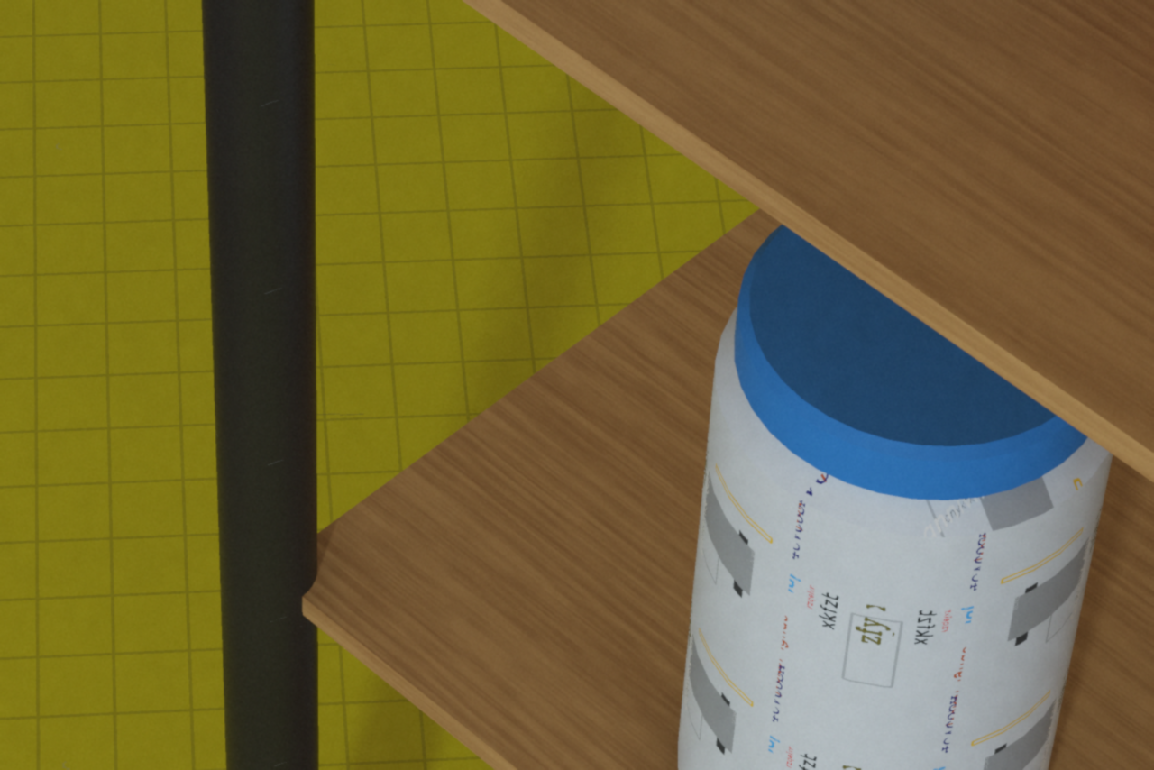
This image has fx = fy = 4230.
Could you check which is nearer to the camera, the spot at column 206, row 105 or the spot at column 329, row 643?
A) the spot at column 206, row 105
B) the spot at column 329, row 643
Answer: A
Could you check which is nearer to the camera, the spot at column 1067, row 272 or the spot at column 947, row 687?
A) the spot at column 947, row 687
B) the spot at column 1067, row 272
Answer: B
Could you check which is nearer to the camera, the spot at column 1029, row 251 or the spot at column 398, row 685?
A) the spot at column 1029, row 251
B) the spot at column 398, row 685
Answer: A
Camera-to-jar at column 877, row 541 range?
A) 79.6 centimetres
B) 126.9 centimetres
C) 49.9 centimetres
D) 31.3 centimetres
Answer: A
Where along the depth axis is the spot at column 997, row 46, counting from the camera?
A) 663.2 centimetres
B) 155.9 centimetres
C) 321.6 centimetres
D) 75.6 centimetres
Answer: D
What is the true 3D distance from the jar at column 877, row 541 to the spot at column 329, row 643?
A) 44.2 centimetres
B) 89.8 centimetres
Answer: A
